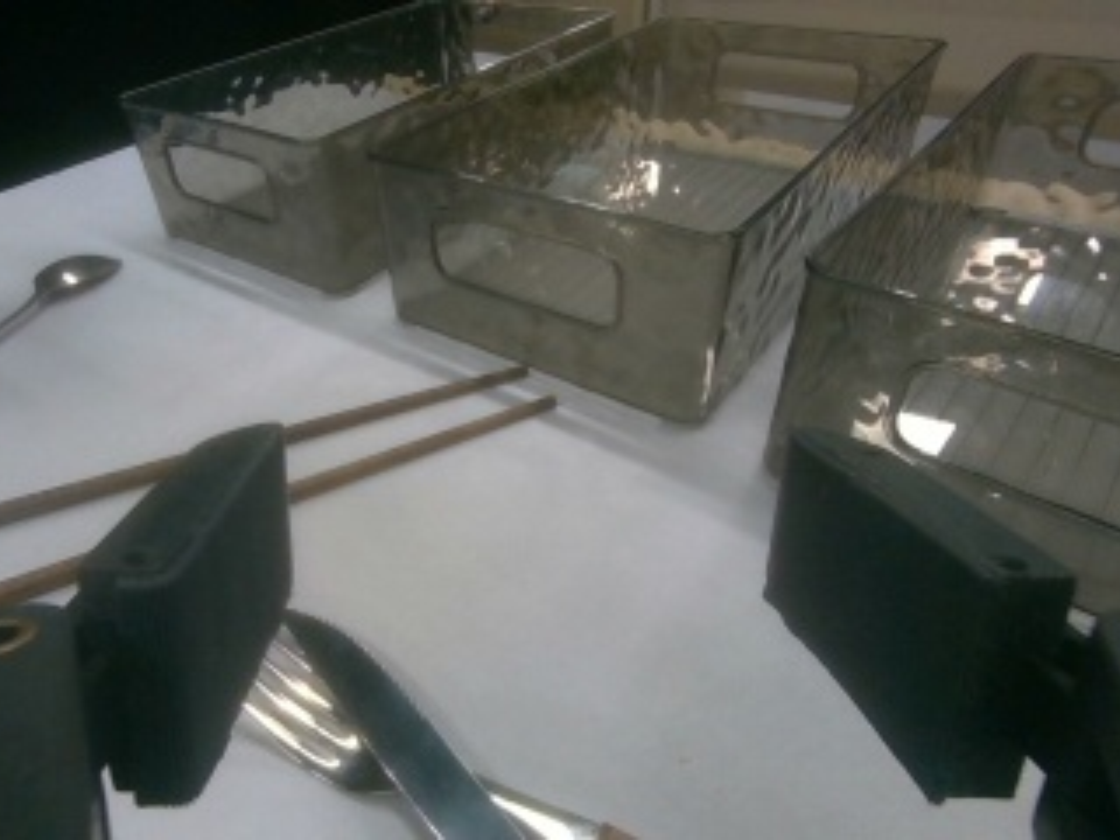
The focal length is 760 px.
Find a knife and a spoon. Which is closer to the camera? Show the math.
Knife: at (418, 775), depth ≈ 17.3 cm
Spoon: at (71, 274), depth ≈ 40.0 cm
Comparison: 17.3 < 40.0
Closer: knife
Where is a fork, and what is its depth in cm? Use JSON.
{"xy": [295, 708], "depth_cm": 20.0}
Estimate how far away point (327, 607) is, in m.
0.227
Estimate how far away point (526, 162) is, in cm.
39.9
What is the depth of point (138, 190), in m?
0.488
